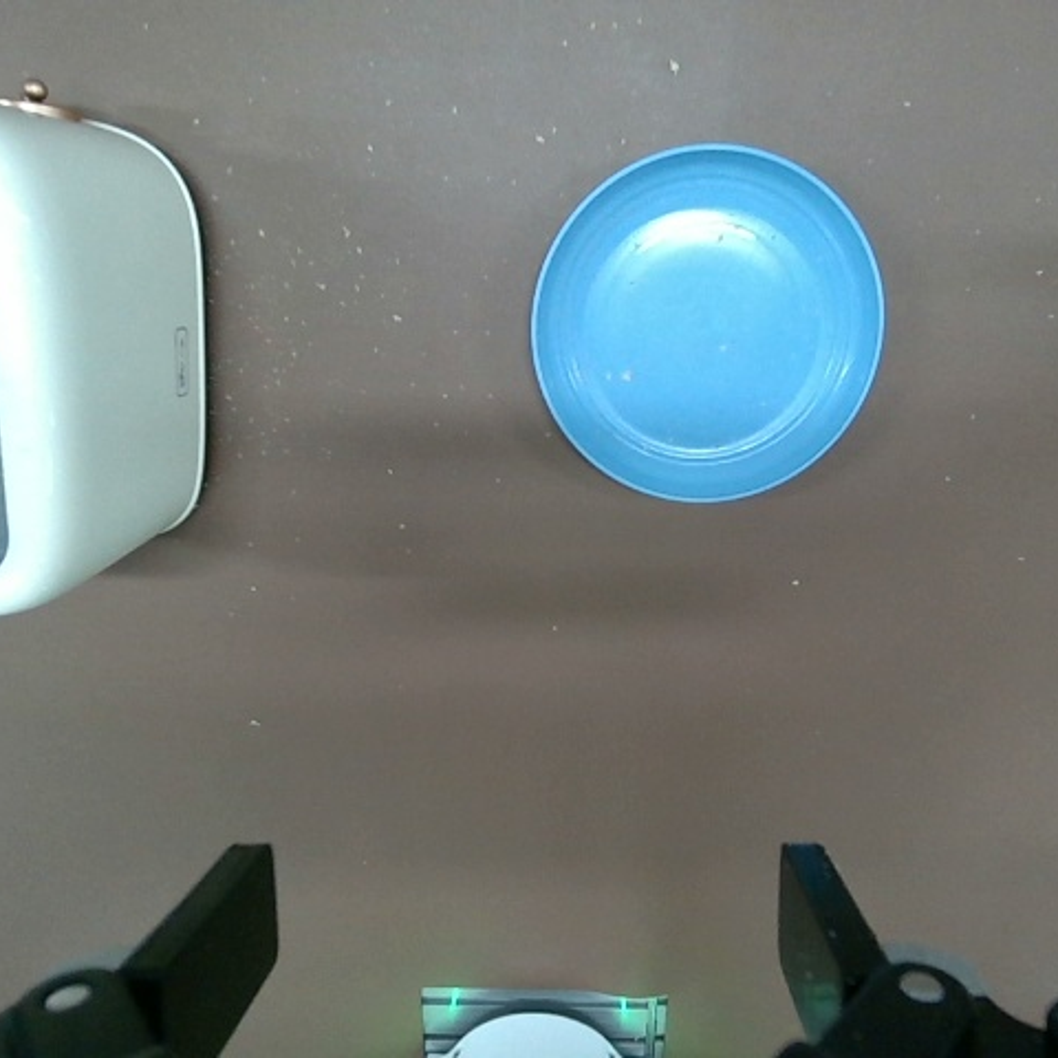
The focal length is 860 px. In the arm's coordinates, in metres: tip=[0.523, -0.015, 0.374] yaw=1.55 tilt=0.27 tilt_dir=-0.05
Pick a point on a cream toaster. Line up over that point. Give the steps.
Cream toaster: pixel (71, 353)
Going straight down, the gripper lands at: (570, 428)
Offset right in the image ≈ -0.209 m
Offset up in the image ≈ 0.067 m
Image right, in the arm's axes = (cos(yaw), sin(yaw)) = (cos(1.55), sin(1.55)) = (0.021, 1.000)
Image up, in the arm's axes = (-sin(yaw), cos(yaw)) = (-1.000, 0.021)
Move = offset right × image right + offset up × image up = -0.209 × (0.021, 1.000) + 0.067 × (-1.000, 0.021) = (-0.071, -0.208) m
Goal = tip + move = (0.523, -0.015) + (-0.071, -0.208) = (0.452, -0.223) m
Distance to move = √((-0.071)² + (-0.208)²) = 0.220 m
Lined up before the move (within 0.02 m)? 0.220 ≥ 0.02, so no
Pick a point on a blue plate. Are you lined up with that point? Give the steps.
Blue plate: pixel (708, 322)
Going straight down, the gripper lands at: (570, 428)
Offset right in the image ≈ 0.082 m
Offset up in the image ≈ 0.058 m
Image right, in the arm's axes = (cos(yaw), sin(yaw)) = (cos(1.55), sin(1.55)) = (0.021, 1.000)
Image up, in the arm's axes = (-sin(yaw), cos(yaw)) = (-1.000, 0.021)
Move = offset right × image right + offset up × image up = 0.082 × (0.021, 1.000) + 0.058 × (-1.000, 0.021) = (-0.056, 0.083) m
Goal = tip + move = (0.523, -0.015) + (-0.056, 0.083) = (0.467, 0.068) m
Distance to move = √((-0.056)² + 0.083²) = 0.100 m
Lined up (within 0.02 m)? 0.100 ≥ 0.02, so no
